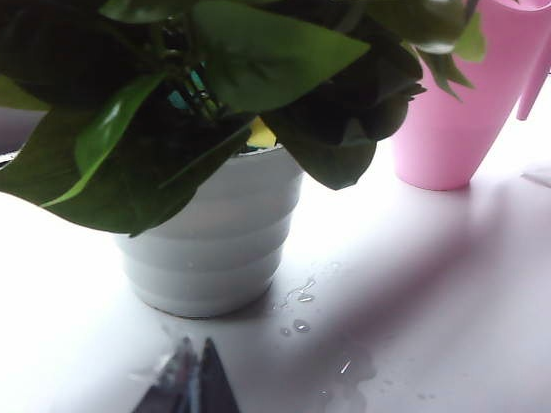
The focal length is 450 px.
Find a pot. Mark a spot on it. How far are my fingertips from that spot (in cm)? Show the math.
Where the fingertips would meet: pixel (195, 356), depth ≈ 9.5 cm
Pot: pixel (207, 262), depth ≈ 27.5 cm
Ahead = object depth − fingertip depth = 27.5 − 9.5 = 18.0 cm
Right of the fingertips ≈ -1.0 cm
Down from the fingertips ≈ 1.6 cm
Straight-line distance = √(ahead² + right² + down²) = √(18.0² + (-1.0)² + 1.6²) = 18.1 cm
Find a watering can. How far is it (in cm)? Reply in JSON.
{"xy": [447, 135], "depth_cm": 44.0}
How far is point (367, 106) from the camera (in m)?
0.162
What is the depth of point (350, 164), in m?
0.176
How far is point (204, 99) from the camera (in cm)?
16.8
